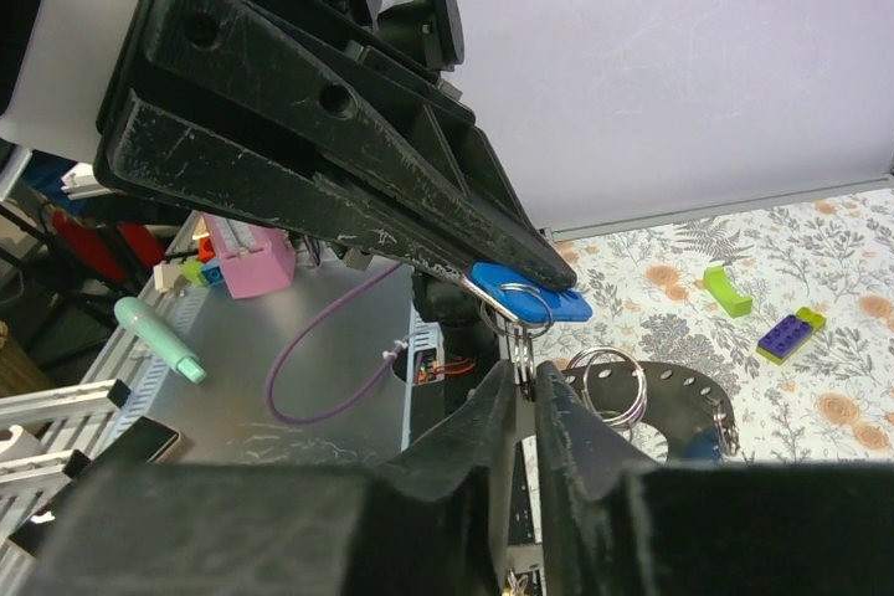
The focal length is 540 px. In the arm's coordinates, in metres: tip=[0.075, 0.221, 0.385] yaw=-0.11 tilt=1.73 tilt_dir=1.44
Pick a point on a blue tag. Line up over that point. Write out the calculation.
Blue tag: pixel (571, 311)
Going straight down, the gripper lands at: (525, 370)
Gap right in the picture ≈ 0.014 m
Gap up in the picture ≈ 0.010 m
Picture right, in the arm's axes = (cos(yaw), sin(yaw)) = (cos(-0.11), sin(-0.11)) = (0.994, -0.110)
Picture up, in the arm's axes = (-sin(yaw), cos(yaw)) = (0.110, 0.994)
Move = gap right × picture right + gap up × picture up = 0.014 × (0.994, -0.110) + 0.010 × (0.110, 0.994) = (0.015, 0.008) m
Goal = tip + move = (0.075, 0.221) + (0.015, 0.008) = (0.090, 0.229) m
Length of the move = √(0.015² + 0.008²) = 0.017 m
Lined up to begin with (within 0.02 m)? 0.017 < 0.02, so yes
